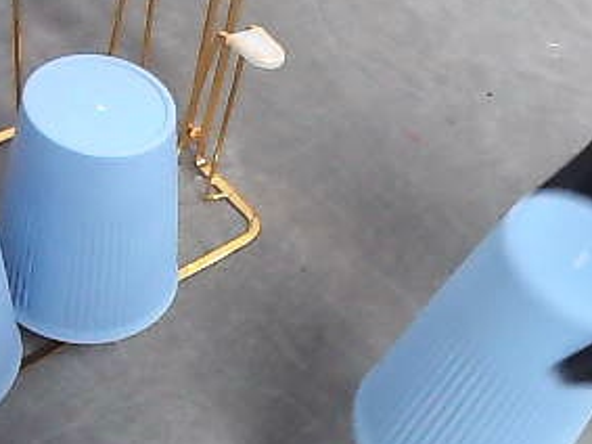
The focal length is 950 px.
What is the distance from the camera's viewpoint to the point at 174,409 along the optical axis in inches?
18.73

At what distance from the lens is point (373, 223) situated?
1.949 feet

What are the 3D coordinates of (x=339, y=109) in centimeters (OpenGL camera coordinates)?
(3.0, 7.6, -65.5)

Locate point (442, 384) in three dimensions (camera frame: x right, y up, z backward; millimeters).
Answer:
(50, -56, -322)

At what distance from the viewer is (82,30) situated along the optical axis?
0.638m

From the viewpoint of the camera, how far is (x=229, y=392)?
0.490 m

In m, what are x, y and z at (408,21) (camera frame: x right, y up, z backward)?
(0.088, 0.154, -0.742)

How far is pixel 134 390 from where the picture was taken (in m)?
0.478

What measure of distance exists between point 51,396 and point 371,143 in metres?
0.278

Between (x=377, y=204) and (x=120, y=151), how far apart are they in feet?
0.859

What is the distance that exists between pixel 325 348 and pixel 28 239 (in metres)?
0.182

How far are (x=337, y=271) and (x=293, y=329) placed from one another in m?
0.053

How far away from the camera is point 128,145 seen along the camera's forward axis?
37.6 centimetres

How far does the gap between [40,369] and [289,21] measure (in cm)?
33.4

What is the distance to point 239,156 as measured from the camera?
0.602 metres

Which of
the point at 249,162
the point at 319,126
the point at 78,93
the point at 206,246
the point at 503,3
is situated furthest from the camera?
the point at 503,3

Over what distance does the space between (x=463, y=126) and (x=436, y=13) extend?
4.90 inches

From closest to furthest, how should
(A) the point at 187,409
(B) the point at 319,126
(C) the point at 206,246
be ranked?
(A) the point at 187,409 → (C) the point at 206,246 → (B) the point at 319,126

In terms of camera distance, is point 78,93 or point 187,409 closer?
point 78,93

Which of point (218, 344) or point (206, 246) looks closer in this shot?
point (218, 344)

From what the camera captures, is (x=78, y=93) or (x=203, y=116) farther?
(x=203, y=116)

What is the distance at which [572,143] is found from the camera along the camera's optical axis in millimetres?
701

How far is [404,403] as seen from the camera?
1.110 feet
